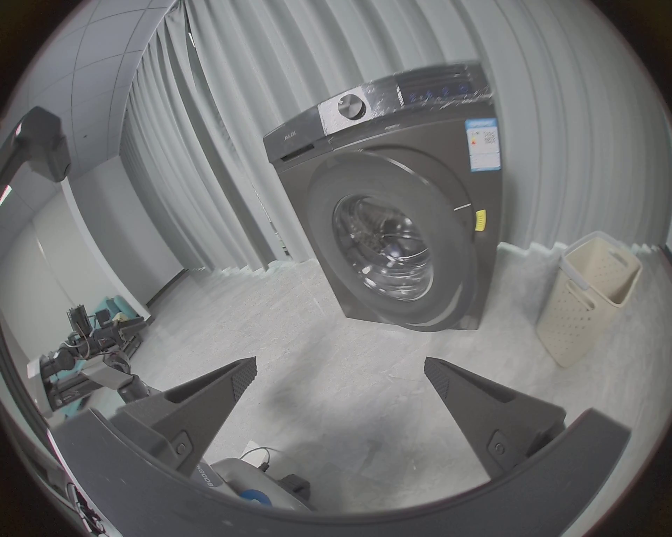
Out of pixel <330, 311> and pixel <289, 272>, the one further from the camera is pixel <289, 272>.
Taking depth into account, pixel <268, 420> and pixel <255, 401> are 4.8 inches apart.
Weighing pixel <268, 114> against pixel <255, 401> for camera distance, the nearer is pixel <255, 401>.
From the lens, pixel <345, 364> is about 27.3 inches away.
Looking at pixel <392, 427> and pixel <268, 420>, what sits nearer the lens is pixel <392, 427>.
Pixel <392, 427> and pixel <289, 272> sit about 50.4 inches from each other.
